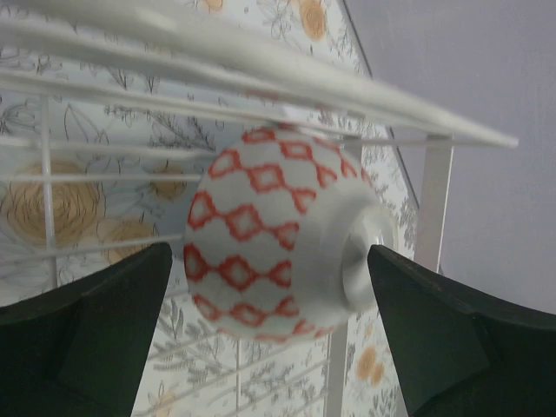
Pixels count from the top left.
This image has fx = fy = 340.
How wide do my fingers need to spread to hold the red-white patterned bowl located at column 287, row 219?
0.079 meters, roughly.
